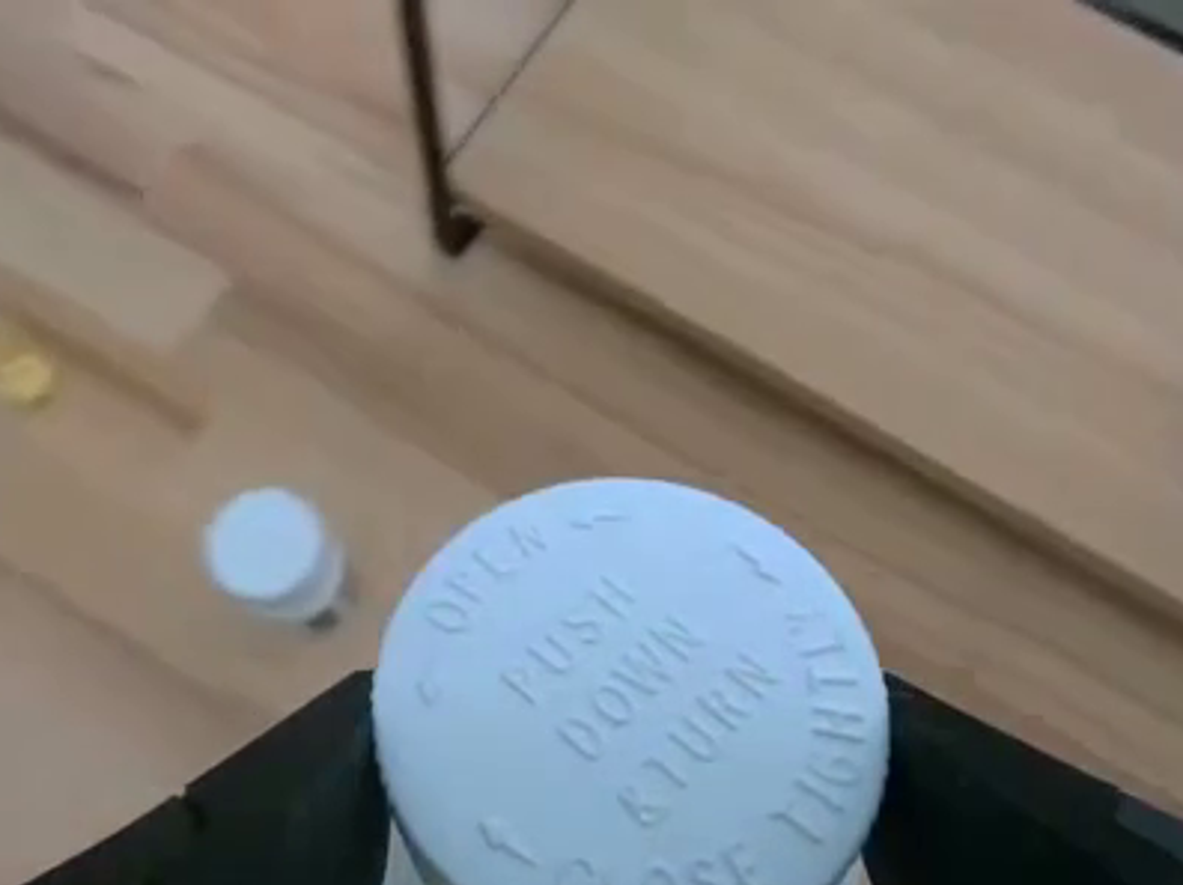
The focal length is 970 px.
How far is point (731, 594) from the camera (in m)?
0.099
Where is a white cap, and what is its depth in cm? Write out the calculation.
Location: (636, 704)
Endpoints: (382, 773), (883, 773)
Size in the image = 883 - 382 = 501 px
Physical size: about 4.7 cm
Depth = focal length * physical size / size in the image = 970 * 4.7 / 501 = 9.1 cm
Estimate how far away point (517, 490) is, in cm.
35.7
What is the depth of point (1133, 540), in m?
0.313
